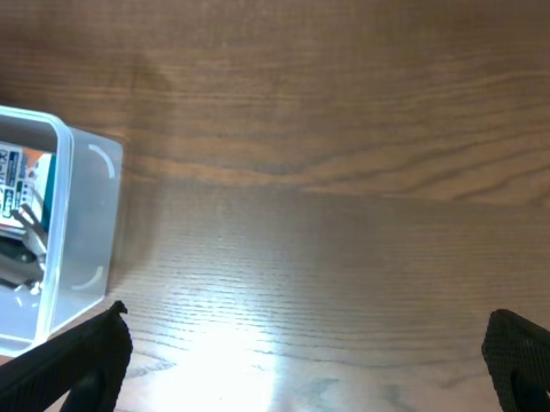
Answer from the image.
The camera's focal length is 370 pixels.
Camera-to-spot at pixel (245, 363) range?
370 millimetres
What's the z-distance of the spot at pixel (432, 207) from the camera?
333 millimetres
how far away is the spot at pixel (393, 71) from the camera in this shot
332 millimetres
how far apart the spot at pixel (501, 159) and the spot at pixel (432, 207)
75 millimetres
